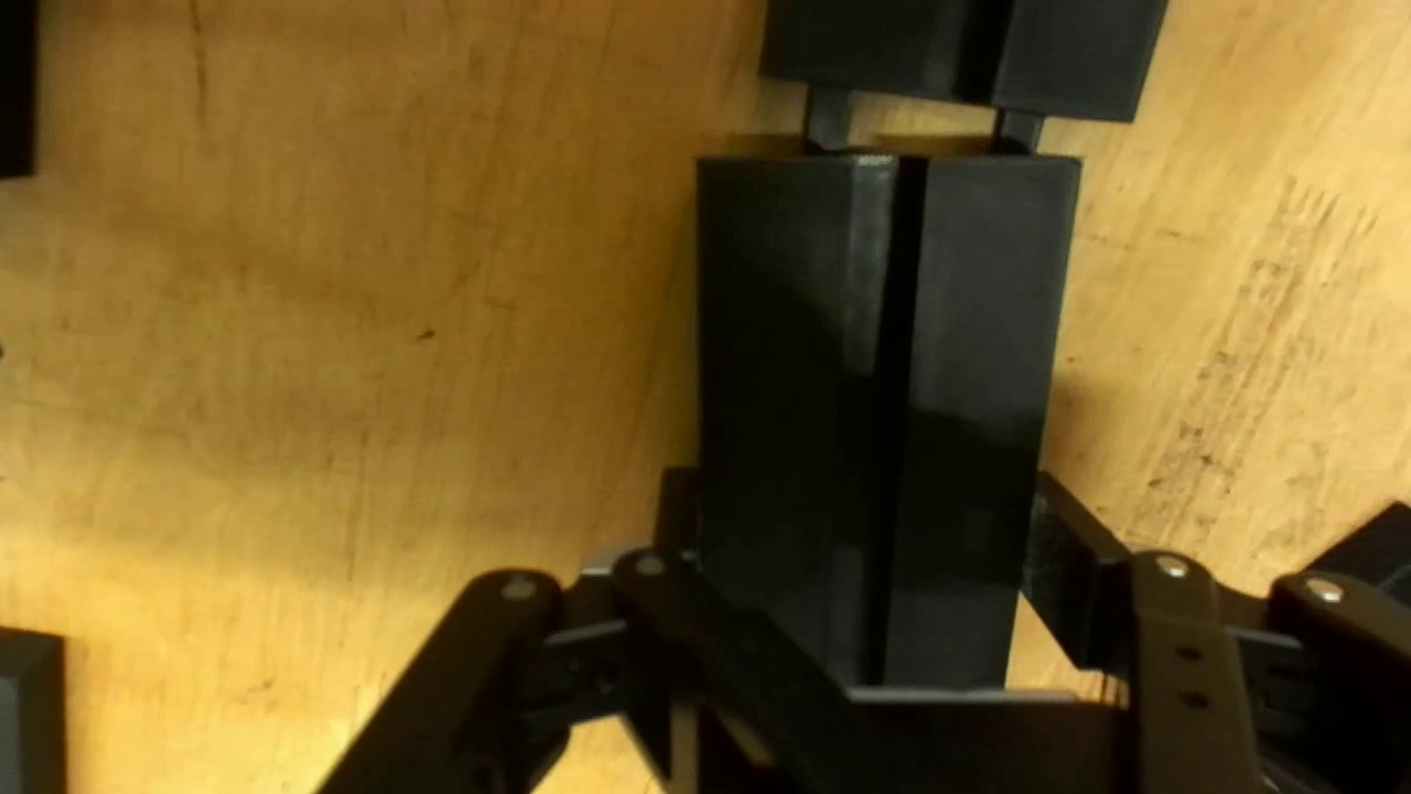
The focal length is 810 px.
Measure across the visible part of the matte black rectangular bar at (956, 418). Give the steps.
Physical size ≈ 2.4 cm
Edges: (908, 414), (1041, 427)
Apparent size = √((1041 − 908)² + (427 − 414)²) = 134 px
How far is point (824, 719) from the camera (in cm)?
8.3
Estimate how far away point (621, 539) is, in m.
0.175
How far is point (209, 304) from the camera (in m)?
0.153
